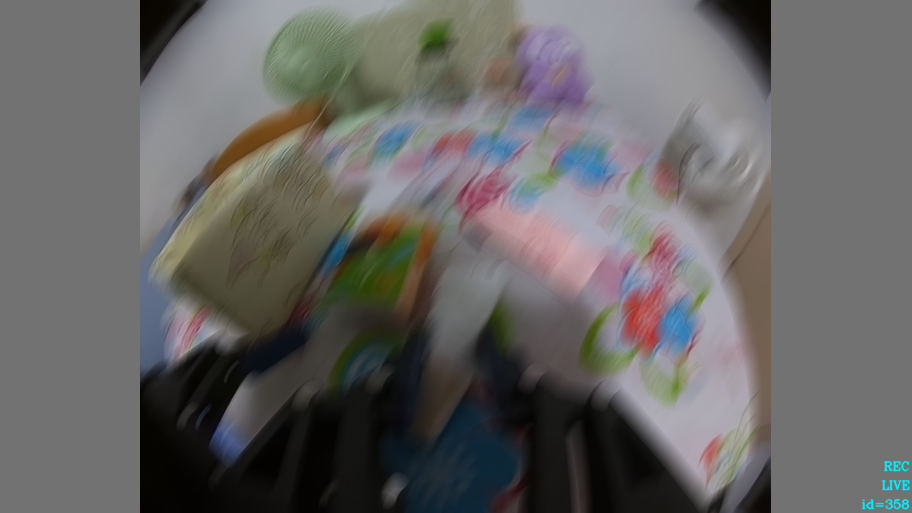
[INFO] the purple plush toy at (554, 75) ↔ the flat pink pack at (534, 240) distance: 16.2 inches
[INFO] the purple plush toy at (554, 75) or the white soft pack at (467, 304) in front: The white soft pack
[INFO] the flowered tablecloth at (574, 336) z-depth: 4.7 inches
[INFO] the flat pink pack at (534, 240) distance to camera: 6.0 inches
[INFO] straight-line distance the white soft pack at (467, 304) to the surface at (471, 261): 1.9 inches
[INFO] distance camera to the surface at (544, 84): 13.2 inches
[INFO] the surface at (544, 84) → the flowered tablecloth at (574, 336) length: 17.9 inches
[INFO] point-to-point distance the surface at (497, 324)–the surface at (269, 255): 6.0 inches
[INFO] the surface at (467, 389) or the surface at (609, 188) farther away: The surface at (609, 188)
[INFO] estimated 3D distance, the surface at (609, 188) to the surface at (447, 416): 9.2 inches
